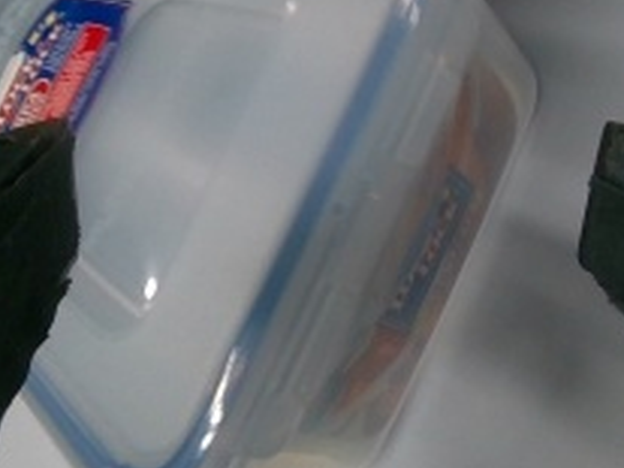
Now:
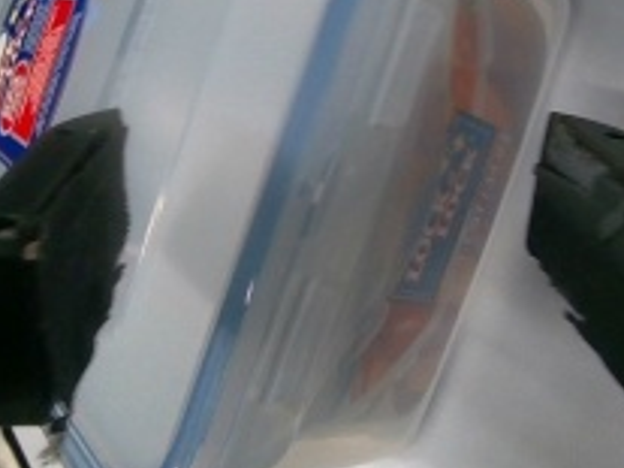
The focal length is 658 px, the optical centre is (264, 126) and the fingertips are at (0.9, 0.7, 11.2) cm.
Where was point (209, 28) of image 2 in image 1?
[244, 74]
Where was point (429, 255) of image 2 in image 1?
[411, 289]
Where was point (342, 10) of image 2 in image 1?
[377, 72]
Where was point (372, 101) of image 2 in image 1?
[399, 142]
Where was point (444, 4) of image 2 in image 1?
[459, 73]
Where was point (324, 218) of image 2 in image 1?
[350, 234]
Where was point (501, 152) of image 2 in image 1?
[475, 207]
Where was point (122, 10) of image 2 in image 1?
[154, 46]
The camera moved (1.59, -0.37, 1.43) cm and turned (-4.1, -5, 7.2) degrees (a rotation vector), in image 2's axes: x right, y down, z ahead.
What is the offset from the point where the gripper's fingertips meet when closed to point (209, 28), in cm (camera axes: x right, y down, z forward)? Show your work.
In image 1: (244, 74)
Lens distortion: small
With the camera's turn undone = (244, 74) rotated by (4.1, 5, -7.2) degrees = (292, 26)
Disparity in x = 292 - 209 = 83 px
Pixels from centre = 292 - 264 = 28 px
Depth = (focal length * move right - pixels from centre * move ahead) / disparity = (658 * 1.59 - 28 * 1.43) / 83 = (1046.22 - 40.04) / 83 = 1006.18 / 83 = 12.1 cm
Right of the camera = (x - centre x) * depth / focal length = (209 - 264) * 12.1 / 658 = -1.0 cm
Down from the camera = (y - centre y) * depth / focal length = (28 - 126) * 12.1 / 658 = -1.8 cm
Offset = (right, down, depth) - fingertips = (-1.0, -1.8, 12.1) - (0.9, 0.7, 11.2) = (-1.9, -2.5, 0.9) cm
Between the fingers? no
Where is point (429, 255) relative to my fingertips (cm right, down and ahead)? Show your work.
In image 1: (411, 289)
Lens distortion: small
With the camera's turn undone = (411, 289) rotated by (4.1, 5, -7.2) degrees = (487, 220)
Disparity in x = 487 - 429 = 58 px
Pixels from centre = 487 - 264 = 223 px
Depth = (focal length * move right - pixels from centre * move ahead) / disparity = (658 * 1.59 - 223 * 1.43) / 58 = (1046.22 - 318.89) / 58 = 727.33 / 58 = 12.5 cm
Right of the camera = (x - centre x) * depth / focal length = (429 - 264) * 12.5 / 658 = 3.1 cm
Down from the camera = (y - centre y) * depth / focal length = (255 - 126) * 12.5 / 658 = 2.5 cm
Offset = (right, down, depth) - fingertips = (3.1, 2.5, 12.5) - (0.9, 0.7, 11.2) = (2.2, 1.8, 1.3) cm
Between the fingers? no
